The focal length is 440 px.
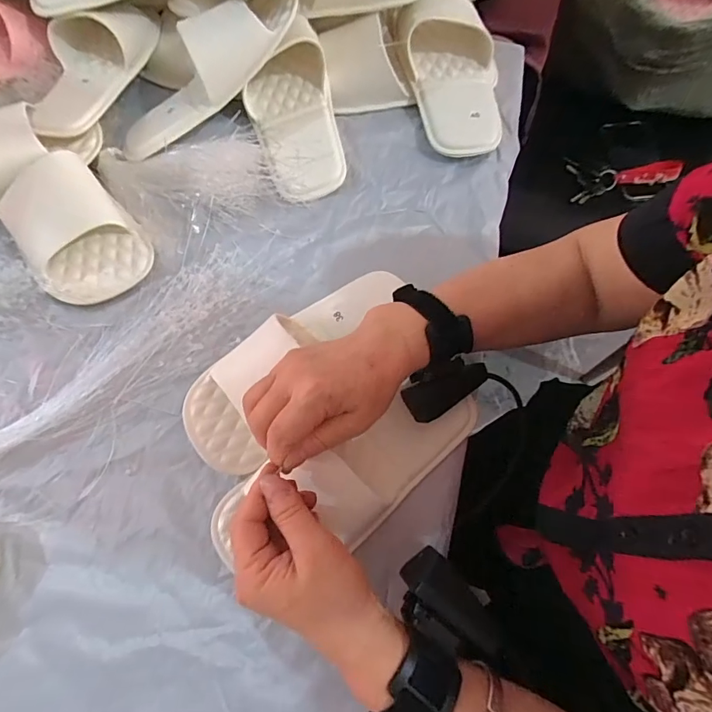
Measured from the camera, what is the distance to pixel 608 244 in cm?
31.9

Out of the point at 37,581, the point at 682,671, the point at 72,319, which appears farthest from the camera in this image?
the point at 72,319

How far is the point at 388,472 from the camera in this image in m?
0.375

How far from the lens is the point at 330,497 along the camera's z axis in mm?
327

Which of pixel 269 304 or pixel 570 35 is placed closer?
pixel 269 304

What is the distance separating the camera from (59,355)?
0.424 meters

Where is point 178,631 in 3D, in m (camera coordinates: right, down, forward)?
(-0.137, 0.212, 0.342)

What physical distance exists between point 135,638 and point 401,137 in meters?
0.547

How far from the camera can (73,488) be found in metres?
0.380

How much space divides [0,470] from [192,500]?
0.572 feet

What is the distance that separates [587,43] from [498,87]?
0.332 metres

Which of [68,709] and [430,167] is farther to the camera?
[430,167]

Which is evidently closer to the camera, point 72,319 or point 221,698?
point 221,698

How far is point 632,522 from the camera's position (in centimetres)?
25.5

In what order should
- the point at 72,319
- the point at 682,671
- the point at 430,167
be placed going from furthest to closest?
the point at 430,167
the point at 72,319
the point at 682,671

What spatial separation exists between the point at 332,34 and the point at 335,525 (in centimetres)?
54.5

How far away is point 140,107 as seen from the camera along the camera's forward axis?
0.555 metres

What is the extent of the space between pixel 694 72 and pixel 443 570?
84.9cm

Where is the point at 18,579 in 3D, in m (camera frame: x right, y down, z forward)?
(-0.273, 0.181, 0.359)

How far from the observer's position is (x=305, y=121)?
1.621ft

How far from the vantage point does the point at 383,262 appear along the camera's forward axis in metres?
0.457

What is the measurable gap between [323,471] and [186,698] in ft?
0.639

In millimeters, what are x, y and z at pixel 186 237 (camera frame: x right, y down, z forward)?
(-176, -122, 459)
